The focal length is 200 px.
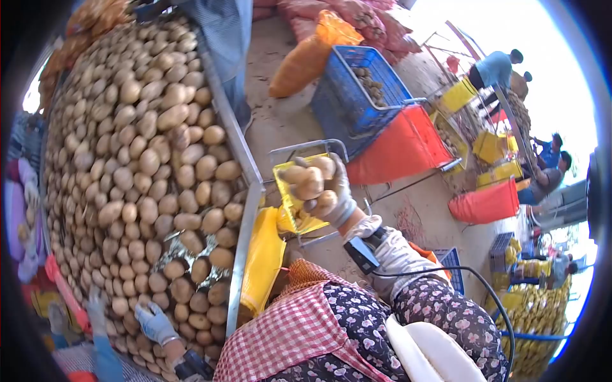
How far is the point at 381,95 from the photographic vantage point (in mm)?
1110

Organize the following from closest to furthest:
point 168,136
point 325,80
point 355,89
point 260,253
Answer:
point 168,136, point 260,253, point 355,89, point 325,80

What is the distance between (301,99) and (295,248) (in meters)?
1.115

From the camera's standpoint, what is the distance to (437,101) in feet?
4.970

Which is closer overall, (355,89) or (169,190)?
(169,190)

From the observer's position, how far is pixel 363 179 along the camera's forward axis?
4.264 feet

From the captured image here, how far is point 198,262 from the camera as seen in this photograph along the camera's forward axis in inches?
15.17

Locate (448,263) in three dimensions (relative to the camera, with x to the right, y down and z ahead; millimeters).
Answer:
(1145, 534, 1157)

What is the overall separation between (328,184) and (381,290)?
0.777ft

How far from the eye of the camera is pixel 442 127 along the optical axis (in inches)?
56.81

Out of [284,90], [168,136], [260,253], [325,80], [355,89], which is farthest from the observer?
[284,90]

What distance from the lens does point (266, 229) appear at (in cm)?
66.3

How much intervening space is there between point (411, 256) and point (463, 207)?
5.635 feet

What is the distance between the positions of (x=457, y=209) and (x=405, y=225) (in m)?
0.663

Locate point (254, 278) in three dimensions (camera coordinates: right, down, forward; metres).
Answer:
(-0.147, 0.248, 0.540)

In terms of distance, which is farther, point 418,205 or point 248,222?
point 418,205

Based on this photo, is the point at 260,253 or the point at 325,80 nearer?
the point at 260,253

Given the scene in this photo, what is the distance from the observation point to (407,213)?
1404mm

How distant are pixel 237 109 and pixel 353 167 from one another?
0.868 meters

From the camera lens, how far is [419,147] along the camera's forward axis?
742 mm

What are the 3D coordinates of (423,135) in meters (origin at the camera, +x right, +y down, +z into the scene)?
(0.652, -0.328, 0.876)

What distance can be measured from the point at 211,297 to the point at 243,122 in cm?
103.0

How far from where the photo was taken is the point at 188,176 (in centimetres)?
40.3
